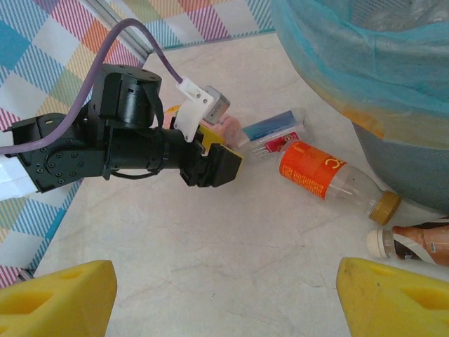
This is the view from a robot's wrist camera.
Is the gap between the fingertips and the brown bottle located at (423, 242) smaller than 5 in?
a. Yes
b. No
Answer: b.
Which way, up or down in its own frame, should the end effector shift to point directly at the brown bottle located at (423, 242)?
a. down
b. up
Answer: a.
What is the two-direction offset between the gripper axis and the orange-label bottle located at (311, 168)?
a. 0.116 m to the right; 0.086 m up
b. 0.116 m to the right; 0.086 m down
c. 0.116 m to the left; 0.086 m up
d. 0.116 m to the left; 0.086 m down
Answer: b.
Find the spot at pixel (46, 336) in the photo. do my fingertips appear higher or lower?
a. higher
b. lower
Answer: a.
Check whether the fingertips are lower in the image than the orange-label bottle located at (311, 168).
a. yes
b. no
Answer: a.
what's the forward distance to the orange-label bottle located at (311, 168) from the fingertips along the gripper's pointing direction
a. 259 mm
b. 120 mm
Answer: a.
